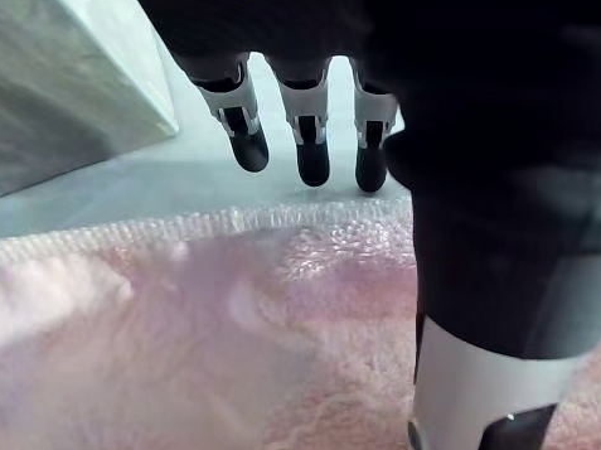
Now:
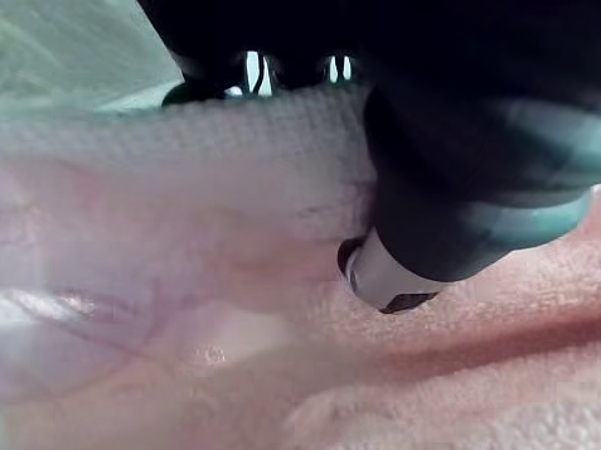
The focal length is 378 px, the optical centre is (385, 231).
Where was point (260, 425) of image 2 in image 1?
out of view
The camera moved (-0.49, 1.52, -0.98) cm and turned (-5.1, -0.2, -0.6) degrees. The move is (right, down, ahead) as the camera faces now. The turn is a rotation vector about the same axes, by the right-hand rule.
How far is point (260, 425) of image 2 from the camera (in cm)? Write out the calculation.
Same point in image 1: out of view, so can't triangulate
Depth ~ 12.4 cm
